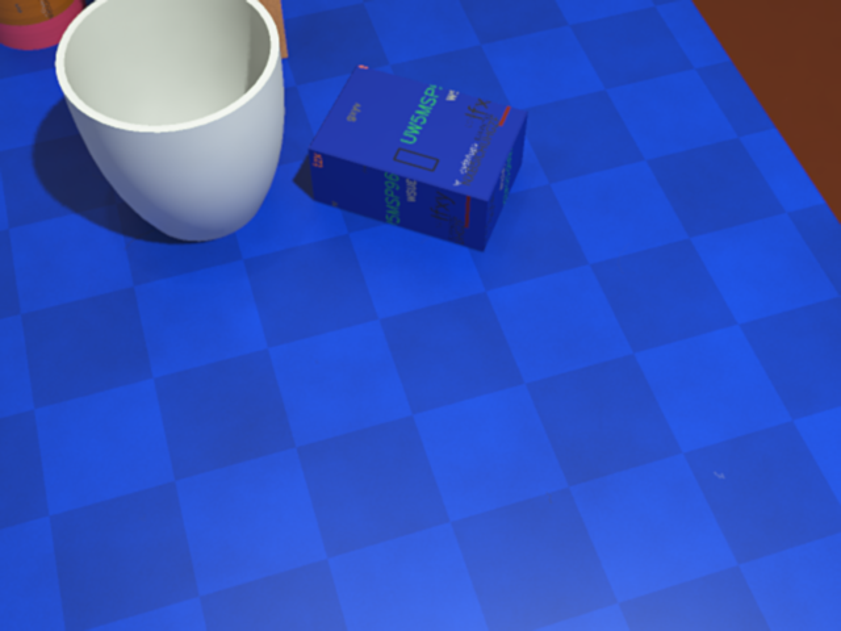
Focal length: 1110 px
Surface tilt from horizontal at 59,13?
approximately 89 deg
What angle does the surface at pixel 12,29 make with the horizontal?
approximately 89 deg
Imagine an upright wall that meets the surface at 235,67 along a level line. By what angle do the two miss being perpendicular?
approximately 82 deg
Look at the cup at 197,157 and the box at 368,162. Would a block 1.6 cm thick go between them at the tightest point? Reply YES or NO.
NO
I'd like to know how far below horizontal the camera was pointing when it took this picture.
approximately 56 deg
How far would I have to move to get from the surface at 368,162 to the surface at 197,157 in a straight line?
approximately 7.3 cm
